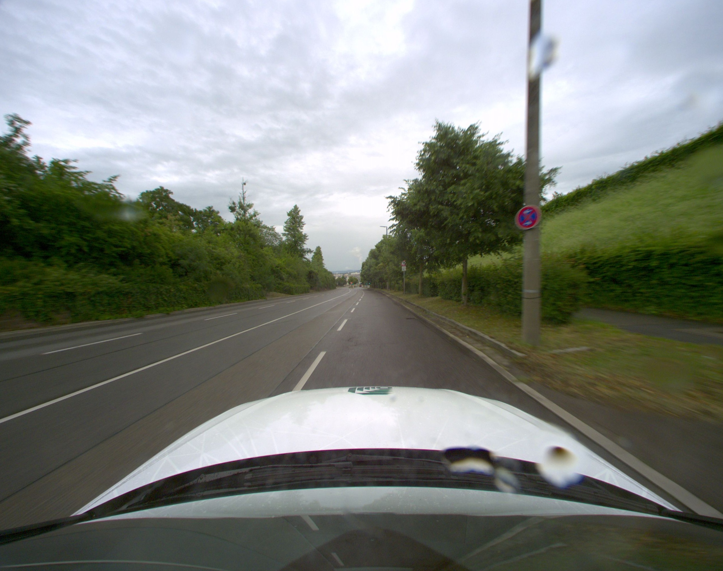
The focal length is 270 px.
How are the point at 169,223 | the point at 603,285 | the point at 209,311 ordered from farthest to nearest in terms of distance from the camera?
1. the point at 169,223
2. the point at 209,311
3. the point at 603,285

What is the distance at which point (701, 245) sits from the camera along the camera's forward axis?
20.4ft

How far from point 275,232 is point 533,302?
2618 inches

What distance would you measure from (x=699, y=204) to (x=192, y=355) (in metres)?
17.9

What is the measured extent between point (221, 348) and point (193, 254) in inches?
547

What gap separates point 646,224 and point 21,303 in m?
23.2

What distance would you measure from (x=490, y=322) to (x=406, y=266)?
19251mm

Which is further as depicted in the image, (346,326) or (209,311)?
(209,311)

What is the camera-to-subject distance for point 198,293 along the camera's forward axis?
1803 cm

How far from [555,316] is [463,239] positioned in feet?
17.1

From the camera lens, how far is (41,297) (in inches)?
374

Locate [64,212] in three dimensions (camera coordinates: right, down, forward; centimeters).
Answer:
(-1239, -289, 1109)

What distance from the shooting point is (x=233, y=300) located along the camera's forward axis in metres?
22.3

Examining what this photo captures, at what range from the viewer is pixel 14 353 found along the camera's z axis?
20.4 ft

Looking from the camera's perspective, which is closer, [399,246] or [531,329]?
[531,329]

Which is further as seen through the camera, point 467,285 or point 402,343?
point 467,285

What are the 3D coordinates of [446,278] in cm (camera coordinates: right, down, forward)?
(444, -29, 1497)

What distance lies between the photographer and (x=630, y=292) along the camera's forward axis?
26.4 feet

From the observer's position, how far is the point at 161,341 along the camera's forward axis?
7.64m

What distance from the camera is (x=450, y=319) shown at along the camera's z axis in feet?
29.6

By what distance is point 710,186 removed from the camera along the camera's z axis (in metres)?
10.7

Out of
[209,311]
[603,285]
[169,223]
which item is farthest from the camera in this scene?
[169,223]

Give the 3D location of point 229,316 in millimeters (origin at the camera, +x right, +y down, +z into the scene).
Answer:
(-6853, 1606, 13514)
